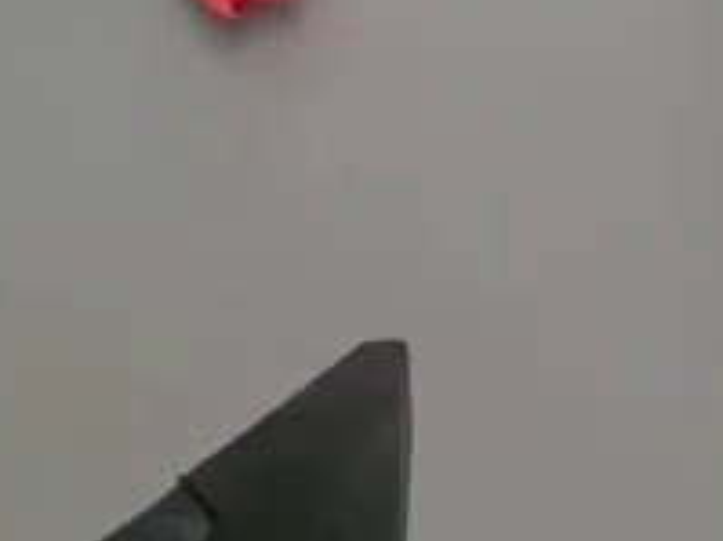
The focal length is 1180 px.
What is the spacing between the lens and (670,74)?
0.31 metres

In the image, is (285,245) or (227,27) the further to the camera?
(227,27)

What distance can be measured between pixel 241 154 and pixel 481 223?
69 millimetres

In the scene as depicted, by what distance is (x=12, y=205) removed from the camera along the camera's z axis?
31.7 cm

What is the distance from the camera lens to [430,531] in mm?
248

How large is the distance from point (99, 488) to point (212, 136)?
0.10 m

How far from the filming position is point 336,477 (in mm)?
77

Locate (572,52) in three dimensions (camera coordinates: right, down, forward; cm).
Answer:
(6.0, -6.1, 32.1)

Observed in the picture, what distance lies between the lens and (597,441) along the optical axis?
0.25 metres

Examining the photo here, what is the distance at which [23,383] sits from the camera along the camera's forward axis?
284 mm

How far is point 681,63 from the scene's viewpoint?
1.025 ft

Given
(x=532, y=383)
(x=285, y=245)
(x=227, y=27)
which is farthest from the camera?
(x=227, y=27)

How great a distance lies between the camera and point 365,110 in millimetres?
319

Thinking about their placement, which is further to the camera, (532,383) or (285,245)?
(285,245)

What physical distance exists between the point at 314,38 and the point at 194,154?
5.1cm

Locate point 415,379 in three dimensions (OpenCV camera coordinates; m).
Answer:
(0.013, 0.024, 0.269)

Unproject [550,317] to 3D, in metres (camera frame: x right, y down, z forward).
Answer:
(0.045, 0.011, 0.273)

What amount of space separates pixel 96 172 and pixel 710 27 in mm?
174

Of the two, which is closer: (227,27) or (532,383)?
(532,383)

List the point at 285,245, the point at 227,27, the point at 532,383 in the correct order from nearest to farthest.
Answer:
the point at 532,383, the point at 285,245, the point at 227,27

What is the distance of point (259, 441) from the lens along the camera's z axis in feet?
0.27

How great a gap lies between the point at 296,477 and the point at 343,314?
0.673ft

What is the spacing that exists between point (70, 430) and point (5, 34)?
14.0 centimetres
